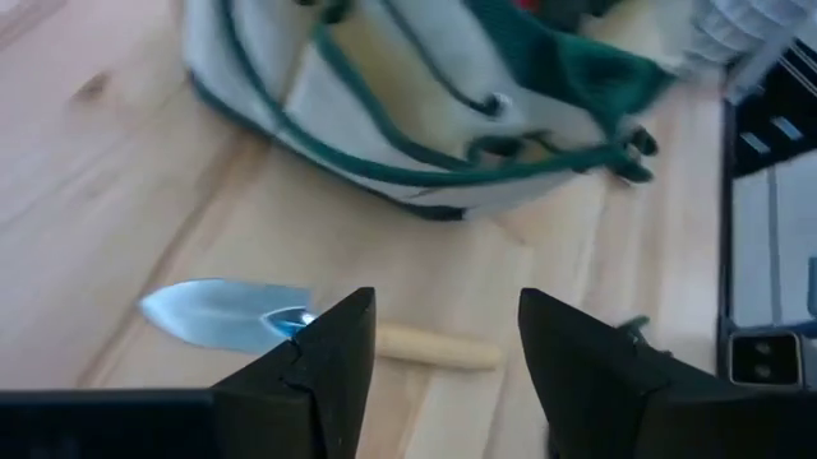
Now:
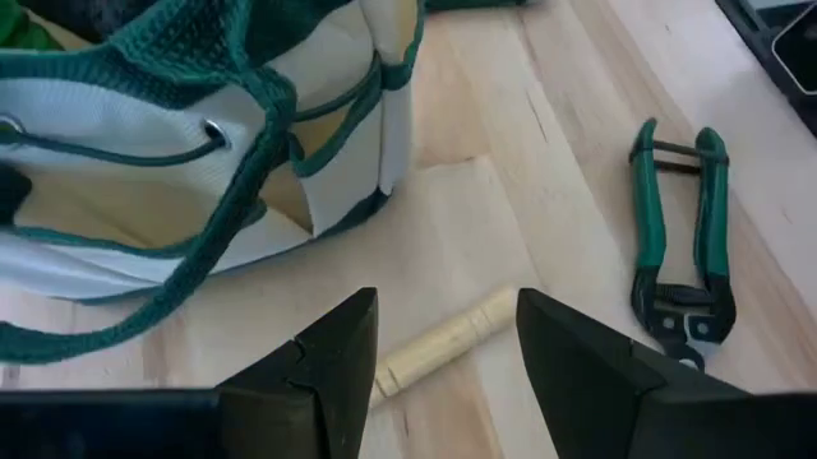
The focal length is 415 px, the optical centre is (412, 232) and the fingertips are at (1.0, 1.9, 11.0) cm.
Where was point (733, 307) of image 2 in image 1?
out of view
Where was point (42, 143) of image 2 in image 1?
[391, 10]
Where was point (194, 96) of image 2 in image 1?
[536, 86]
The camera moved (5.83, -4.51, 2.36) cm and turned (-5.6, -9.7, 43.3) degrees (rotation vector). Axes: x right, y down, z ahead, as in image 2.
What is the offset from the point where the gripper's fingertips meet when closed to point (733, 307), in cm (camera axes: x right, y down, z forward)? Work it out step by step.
In image 1: out of view, so can't triangulate
Depth by eye ≈ 20.0 cm
Right of the camera ≈ 15.7 cm
Down from the camera ≈ 3.7 cm
Offset = (right, down, depth) − fingertips = (15.7, 3.7, 20.0) − (1.0, 1.9, 11.0) = (14.7, 1.8, 9.0) cm
Between the fingers? no
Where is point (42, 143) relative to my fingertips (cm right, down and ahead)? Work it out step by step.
In image 1: (391, 10)
Lens distortion: small
With the camera's turn undone = (391, 10) rotated by (5.6, 9.7, -43.3) degrees = (290, 19)
Parallax in x = 290 − 42 = 248 px
Pixels from centre = 290 − 412 = -122 px
Depth = (focal length × move right − pixels from centre × move ahead) / parallax = (415 × 5.83 − (-122) × 2.36) / 248 = (2419.45 − (-287.92)) / 248 = 2707.37 / 248 = 10.9 cm
Right of the camera = (x − centre x) × depth / focal length = (42 − 412) × 10.9 / 415 = -9.7 cm
Down from the camera = (y − centre y) × depth / focal length = (143 − 232) × 10.9 / 415 = -2.3 cm
Offset = (right, down, depth) − fingertips = (-9.7, -2.3, 10.9) − (1.0, 1.9, 11.0) = (-10.7, -4.2, -0.1) cm
Between the fingers? no
